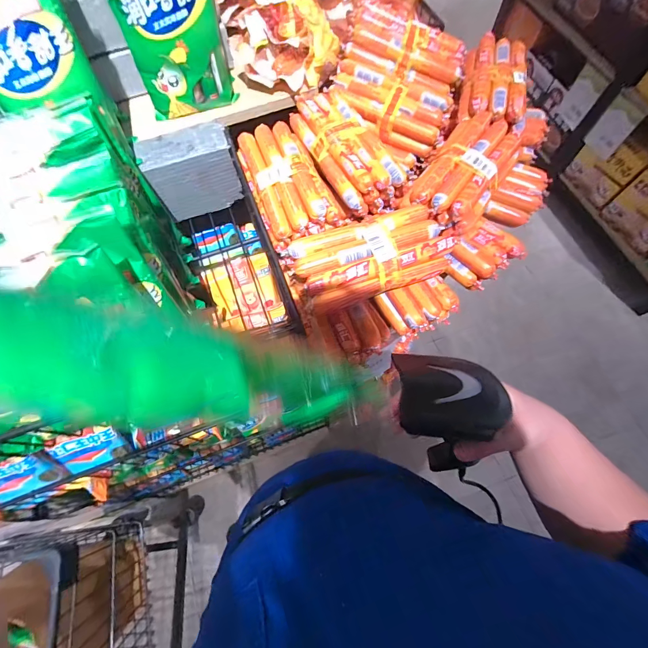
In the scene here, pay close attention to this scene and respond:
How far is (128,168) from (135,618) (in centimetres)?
96.3

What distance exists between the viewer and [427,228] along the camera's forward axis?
1.083ft

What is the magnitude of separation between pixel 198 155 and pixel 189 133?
0.095 ft

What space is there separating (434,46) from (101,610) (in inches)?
43.64

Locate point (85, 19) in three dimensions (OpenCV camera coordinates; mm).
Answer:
(-259, -331, 356)

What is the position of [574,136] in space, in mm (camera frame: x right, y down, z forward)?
(1197, -898, 1568)

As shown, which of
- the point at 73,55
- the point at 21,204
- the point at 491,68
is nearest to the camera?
the point at 21,204

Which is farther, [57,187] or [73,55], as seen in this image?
[73,55]

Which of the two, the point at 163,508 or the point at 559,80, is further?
the point at 559,80

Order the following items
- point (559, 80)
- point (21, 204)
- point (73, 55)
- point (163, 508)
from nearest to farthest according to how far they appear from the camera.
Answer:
point (21, 204)
point (73, 55)
point (163, 508)
point (559, 80)

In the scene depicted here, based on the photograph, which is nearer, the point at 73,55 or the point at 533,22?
the point at 73,55

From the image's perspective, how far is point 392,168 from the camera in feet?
1.26

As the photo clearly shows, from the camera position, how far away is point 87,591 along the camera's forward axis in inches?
24.37

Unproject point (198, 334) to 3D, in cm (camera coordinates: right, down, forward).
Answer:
(-3.9, 0.3, 10.1)

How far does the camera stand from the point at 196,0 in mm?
326

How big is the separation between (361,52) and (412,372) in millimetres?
439

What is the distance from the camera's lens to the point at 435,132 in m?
0.43

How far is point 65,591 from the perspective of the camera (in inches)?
21.19

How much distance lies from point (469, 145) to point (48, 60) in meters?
0.43

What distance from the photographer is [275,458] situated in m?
1.35

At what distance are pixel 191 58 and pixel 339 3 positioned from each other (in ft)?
0.81

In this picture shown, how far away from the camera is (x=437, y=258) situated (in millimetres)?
328

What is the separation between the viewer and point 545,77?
5.206ft
